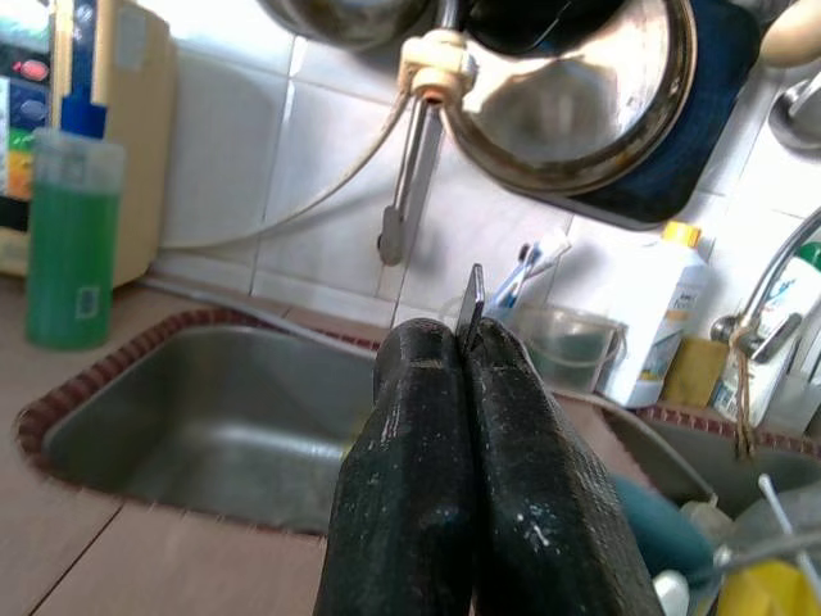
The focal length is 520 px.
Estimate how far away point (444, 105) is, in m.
0.444
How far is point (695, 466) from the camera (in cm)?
65.4
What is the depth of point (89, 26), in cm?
42.7
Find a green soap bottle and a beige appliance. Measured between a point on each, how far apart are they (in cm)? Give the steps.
Green soap bottle: at (78, 167), depth ≈ 38.6 cm
Beige appliance: at (135, 51), depth ≈ 46.8 cm
Difference in the image plane ≈ 12.6 cm
Depth difference = 46.8 - 38.6 = 8.2 cm
Distance = √(difference in the image plane² + depth difference²) = √(12.6² + 8.2²) = 15.0 cm
